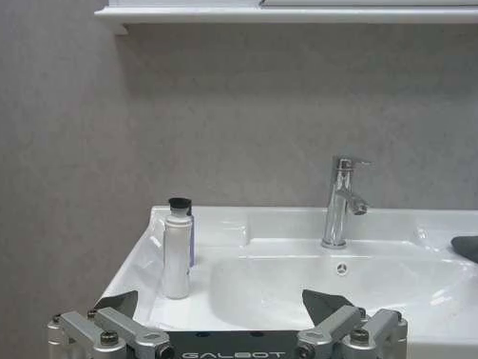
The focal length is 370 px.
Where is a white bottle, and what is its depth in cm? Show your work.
Pixel: (178, 222)
Endpoints: (175, 298), (179, 207)
Apparent size = √((179 − 175)² + (298 − 207)²) = 91 px
True size ≈ 13.3 cm
Distance from the camera = focal length × true size / apparent size = 370 × 13.3 / 91 = 54.1 cm
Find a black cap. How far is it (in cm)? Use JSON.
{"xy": [178, 203], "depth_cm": 52.2}
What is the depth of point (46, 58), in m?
0.775
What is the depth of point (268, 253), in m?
0.749
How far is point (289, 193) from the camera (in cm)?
82.6
